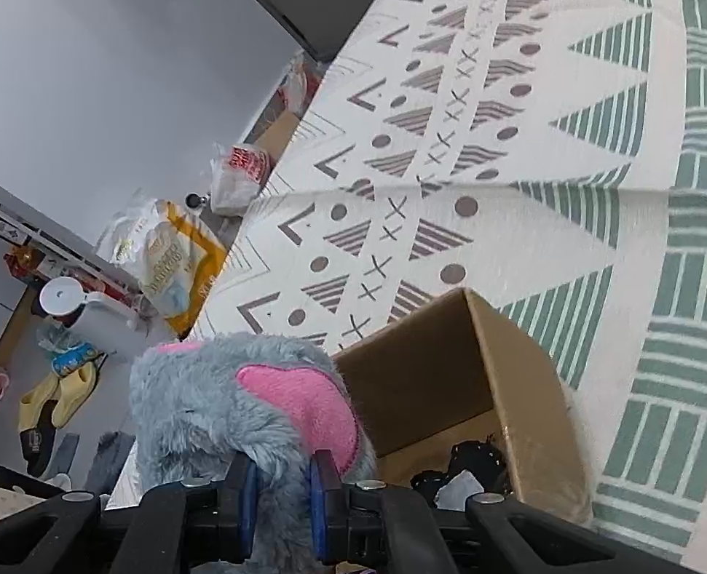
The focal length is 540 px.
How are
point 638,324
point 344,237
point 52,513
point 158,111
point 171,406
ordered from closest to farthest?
point 52,513
point 171,406
point 638,324
point 344,237
point 158,111

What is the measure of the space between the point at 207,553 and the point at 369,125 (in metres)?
0.45

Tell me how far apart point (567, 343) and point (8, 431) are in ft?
7.22

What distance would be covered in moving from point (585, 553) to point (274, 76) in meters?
1.70

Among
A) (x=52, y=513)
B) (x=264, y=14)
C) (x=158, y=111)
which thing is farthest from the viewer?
(x=264, y=14)

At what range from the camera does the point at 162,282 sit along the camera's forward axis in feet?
4.04

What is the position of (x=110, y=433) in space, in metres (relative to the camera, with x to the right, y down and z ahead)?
(-0.647, 0.389, 1.317)

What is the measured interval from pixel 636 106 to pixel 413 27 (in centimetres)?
28.4

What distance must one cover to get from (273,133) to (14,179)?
72.4 centimetres

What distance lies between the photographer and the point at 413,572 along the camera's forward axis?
0.07 meters

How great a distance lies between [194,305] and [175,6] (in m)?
0.85

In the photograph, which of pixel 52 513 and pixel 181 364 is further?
pixel 181 364

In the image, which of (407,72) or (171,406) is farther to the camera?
(407,72)

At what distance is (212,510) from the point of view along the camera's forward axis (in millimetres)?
96

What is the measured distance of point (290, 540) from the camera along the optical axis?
124 mm

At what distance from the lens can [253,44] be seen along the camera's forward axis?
5.025ft

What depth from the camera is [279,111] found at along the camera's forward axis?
1.55m

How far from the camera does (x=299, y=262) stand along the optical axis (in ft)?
1.48

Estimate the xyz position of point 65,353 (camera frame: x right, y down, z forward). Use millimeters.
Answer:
(-890, 197, 1512)

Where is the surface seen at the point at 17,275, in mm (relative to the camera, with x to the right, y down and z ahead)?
(-1422, -73, 2005)

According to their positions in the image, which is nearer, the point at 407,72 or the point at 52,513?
the point at 52,513

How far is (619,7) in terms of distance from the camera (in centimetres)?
36.6

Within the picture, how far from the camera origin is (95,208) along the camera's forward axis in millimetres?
1263
